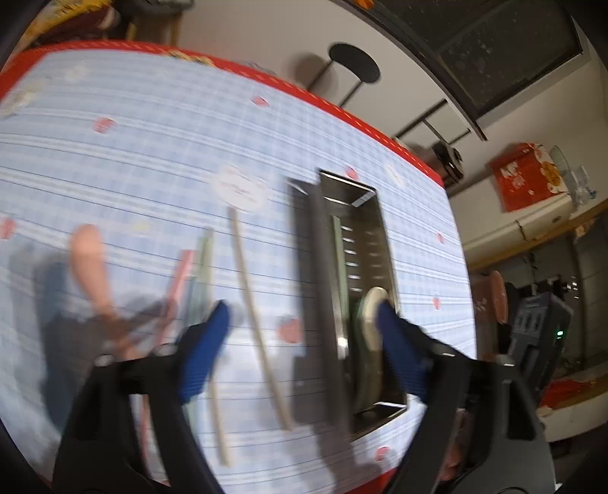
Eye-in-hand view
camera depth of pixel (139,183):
18.1 centimetres
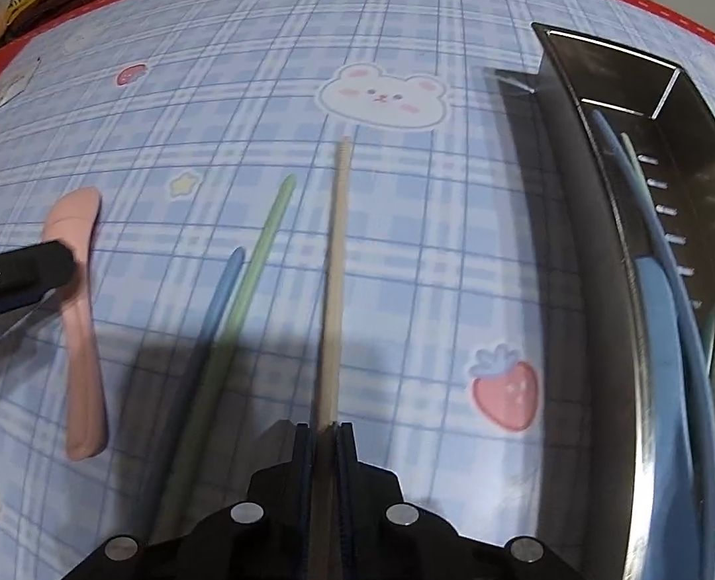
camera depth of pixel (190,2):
28.0 centimetres
